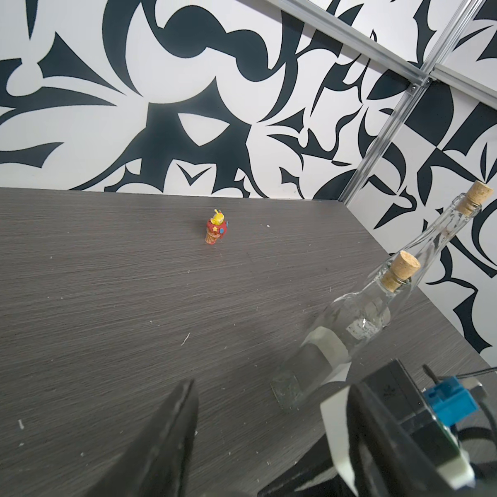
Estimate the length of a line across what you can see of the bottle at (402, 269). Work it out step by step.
Real size: about 36.5 cm
Edges: (275, 396), (487, 186)
Size in pixels = sqrt((487 - 275)^2 + (396 - 186)^2) = 298 px
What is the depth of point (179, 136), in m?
0.586
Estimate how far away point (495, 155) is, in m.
0.689
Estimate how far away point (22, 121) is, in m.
0.443
